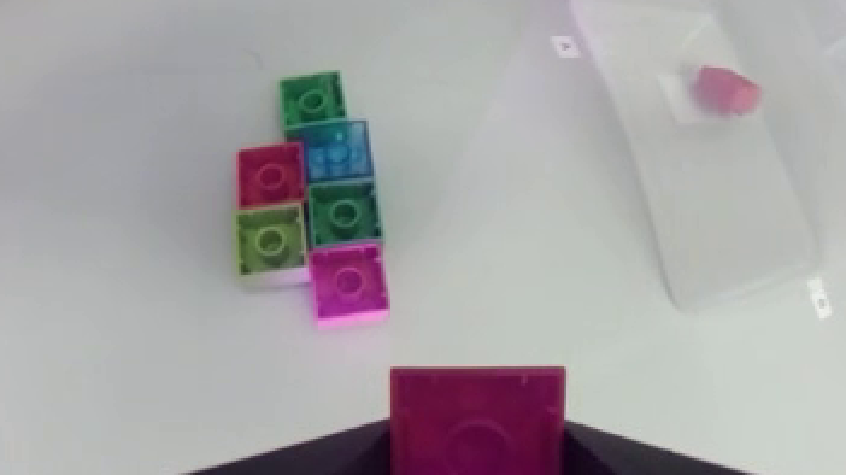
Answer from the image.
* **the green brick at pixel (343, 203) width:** 3.3 centimetres
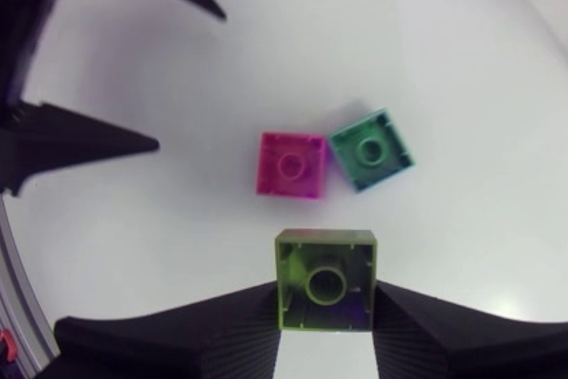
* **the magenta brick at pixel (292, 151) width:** 3.3 centimetres
